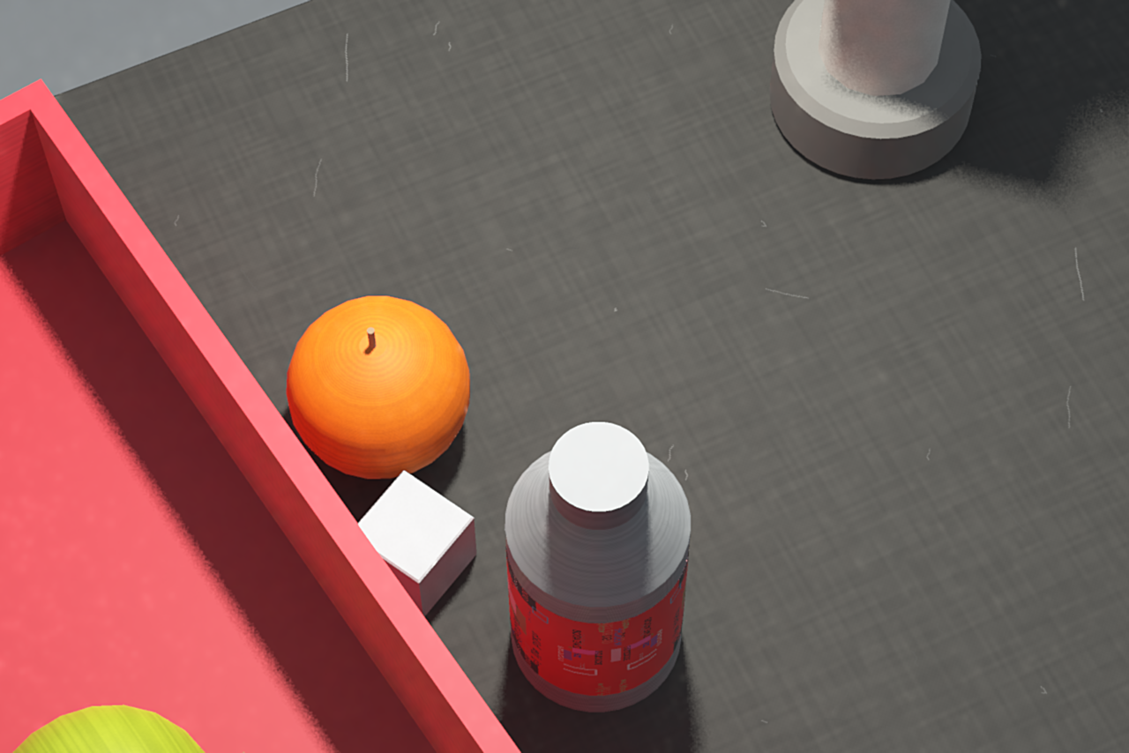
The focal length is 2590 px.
Q: Tell which is farther away: the bottle at pixel <597, 570> or the point at <173, 33>. Use a full sentence.
A: Seen from the camera, of the bottle at pixel <597, 570> and the point at <173, 33> the further one is the point at <173, 33>.
Q: I'd like the distance from the camera to the block at pixel <421, 539>. Use centimeters. Roughly is fine. Use a full sentence.
A: The camera's distance to the block at pixel <421, 539> comes out to 87 cm.
Q: How far off is the point at <1093, 391> from whoever took this picture, in centimeters? Roughly is fine. Use a full sentence.
A: The camera sees the point at <1093, 391> at a depth of 93 cm.
